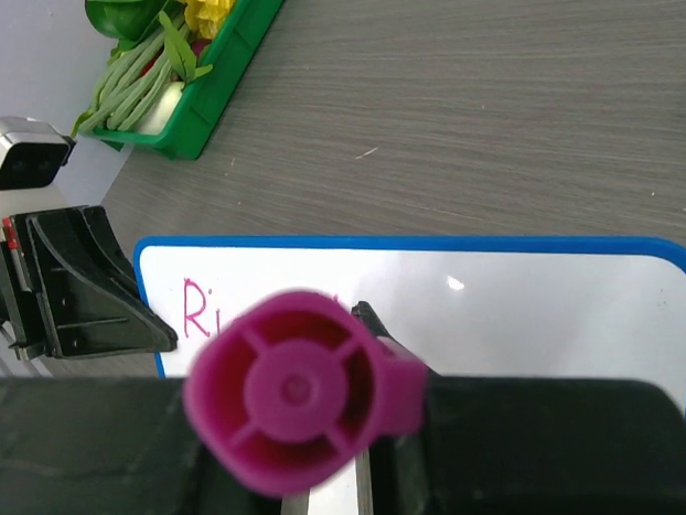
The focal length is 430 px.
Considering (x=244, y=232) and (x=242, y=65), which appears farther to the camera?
(x=242, y=65)

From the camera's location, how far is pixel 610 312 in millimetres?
143

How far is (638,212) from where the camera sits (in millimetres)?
282

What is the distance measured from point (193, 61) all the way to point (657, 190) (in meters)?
0.473

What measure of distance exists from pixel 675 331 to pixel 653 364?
1.3 cm

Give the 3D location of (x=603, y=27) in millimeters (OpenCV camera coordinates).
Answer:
(211, -186, 346)

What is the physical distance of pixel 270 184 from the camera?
0.471 metres

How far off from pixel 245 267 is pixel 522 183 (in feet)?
0.728

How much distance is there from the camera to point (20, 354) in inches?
10.80

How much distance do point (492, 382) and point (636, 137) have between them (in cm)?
34.3

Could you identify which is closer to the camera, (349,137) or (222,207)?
(349,137)

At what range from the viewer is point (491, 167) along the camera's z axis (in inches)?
13.71

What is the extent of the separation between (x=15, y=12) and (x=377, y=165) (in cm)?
54.3

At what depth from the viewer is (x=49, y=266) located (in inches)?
10.84

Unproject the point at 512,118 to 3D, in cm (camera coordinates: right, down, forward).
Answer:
(14.0, -11.5, 35.6)

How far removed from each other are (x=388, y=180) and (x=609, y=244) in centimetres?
26.6

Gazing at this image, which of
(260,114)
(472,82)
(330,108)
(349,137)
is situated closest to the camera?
(472,82)

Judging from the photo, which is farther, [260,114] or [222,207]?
[260,114]

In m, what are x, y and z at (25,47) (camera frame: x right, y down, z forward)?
(-0.433, -0.286, 0.583)

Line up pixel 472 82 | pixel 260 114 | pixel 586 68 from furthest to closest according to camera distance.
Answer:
pixel 260 114 → pixel 472 82 → pixel 586 68

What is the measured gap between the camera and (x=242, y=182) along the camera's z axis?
19.61 inches

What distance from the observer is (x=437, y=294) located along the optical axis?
17.6cm

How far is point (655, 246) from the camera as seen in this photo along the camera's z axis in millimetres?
136
